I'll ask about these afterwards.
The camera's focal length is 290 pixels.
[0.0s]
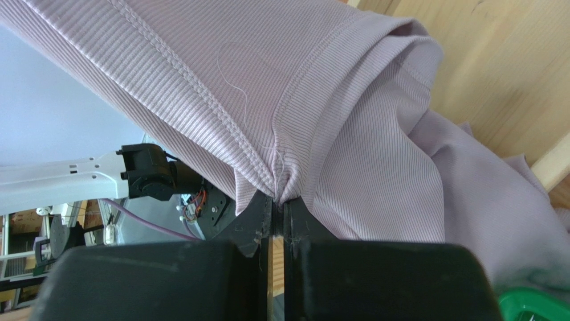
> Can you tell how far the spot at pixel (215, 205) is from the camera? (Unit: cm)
about 52.8 cm
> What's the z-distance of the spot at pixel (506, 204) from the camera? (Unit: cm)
about 20.1 cm
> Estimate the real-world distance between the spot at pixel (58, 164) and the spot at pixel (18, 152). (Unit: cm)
about 37.1 cm
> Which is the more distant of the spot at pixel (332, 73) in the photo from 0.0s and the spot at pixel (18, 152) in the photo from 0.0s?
the spot at pixel (18, 152) in the photo from 0.0s
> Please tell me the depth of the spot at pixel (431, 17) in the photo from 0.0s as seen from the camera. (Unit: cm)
about 28.8 cm
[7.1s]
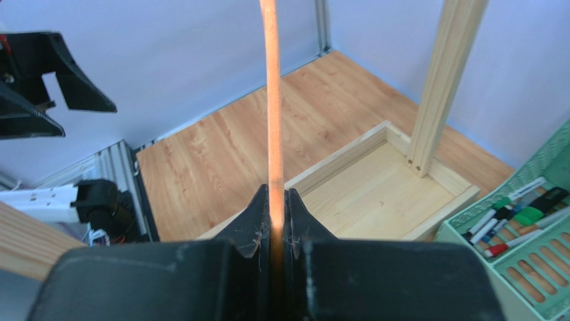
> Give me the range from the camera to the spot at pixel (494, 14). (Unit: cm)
about 47.7 cm
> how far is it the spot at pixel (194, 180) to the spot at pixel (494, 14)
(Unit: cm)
about 69.7 cm
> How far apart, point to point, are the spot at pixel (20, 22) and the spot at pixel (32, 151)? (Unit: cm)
about 34.3 cm
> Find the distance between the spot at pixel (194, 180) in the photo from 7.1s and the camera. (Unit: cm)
about 72.7 cm
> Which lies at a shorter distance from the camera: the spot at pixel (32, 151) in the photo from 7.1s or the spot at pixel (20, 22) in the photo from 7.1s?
the spot at pixel (20, 22) in the photo from 7.1s
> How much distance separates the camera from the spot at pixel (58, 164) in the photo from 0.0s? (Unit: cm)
about 41.3 cm
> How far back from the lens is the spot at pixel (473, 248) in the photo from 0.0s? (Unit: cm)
about 21.2 cm
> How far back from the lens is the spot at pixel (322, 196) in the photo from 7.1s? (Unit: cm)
about 62.0 cm
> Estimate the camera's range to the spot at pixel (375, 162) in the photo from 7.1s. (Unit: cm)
about 64.6 cm
